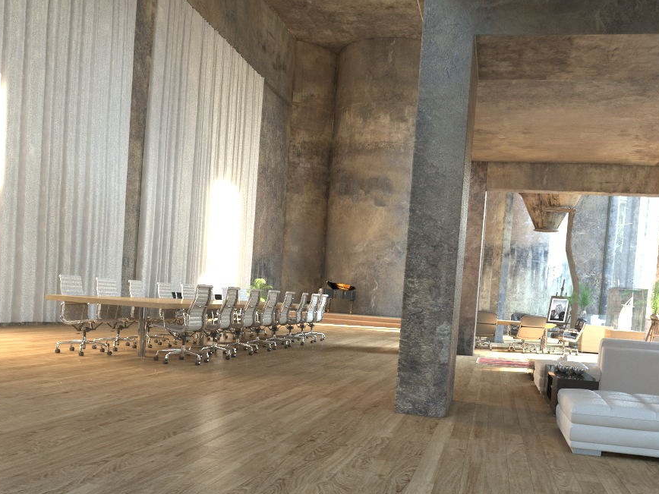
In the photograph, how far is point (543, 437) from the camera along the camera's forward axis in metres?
4.99

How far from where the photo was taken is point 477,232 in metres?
13.3

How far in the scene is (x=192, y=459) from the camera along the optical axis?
3.69 meters

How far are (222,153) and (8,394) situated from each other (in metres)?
16.9

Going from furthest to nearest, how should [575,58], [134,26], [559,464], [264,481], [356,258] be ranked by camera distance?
[356,258], [134,26], [575,58], [559,464], [264,481]

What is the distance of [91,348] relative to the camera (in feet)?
31.3

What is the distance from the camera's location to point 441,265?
5745mm

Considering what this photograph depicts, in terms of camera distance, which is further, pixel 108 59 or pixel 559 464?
pixel 108 59

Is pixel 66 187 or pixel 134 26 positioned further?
pixel 134 26

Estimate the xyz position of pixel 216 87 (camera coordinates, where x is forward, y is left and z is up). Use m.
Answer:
(21.18, 3.41, 4.78)

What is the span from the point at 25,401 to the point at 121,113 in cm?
1199

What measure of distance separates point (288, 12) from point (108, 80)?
41.0 ft

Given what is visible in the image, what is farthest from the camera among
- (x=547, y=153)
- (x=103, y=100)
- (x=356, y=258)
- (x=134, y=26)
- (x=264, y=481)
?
(x=356, y=258)

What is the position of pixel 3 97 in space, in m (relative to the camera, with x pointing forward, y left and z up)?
(12.46, 5.77, 2.61)

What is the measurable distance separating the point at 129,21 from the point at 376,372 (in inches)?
454

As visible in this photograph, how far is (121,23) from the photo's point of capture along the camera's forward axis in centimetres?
1608

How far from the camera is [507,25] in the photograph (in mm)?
5802

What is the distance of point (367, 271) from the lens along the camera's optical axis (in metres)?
27.4

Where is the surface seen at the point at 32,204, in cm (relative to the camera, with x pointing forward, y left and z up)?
(1317, 567, 78)

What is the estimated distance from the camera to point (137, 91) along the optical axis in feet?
56.1

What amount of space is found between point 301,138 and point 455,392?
22.8 metres

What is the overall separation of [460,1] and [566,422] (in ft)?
11.8

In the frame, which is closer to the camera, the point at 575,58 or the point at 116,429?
the point at 116,429
